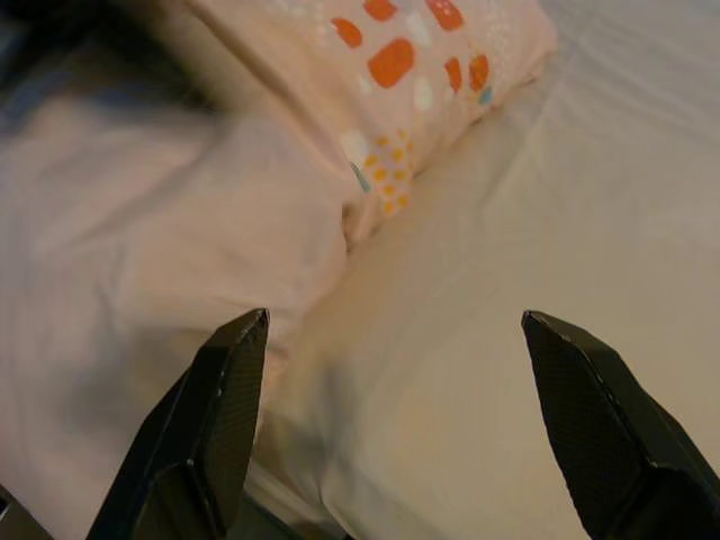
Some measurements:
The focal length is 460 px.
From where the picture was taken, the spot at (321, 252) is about 9.6 in away.
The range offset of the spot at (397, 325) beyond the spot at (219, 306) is 2.8 in.
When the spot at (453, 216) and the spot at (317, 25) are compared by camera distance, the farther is the spot at (453, 216).
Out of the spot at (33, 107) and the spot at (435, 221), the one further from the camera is the spot at (435, 221).
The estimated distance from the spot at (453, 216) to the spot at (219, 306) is 7.9 in.
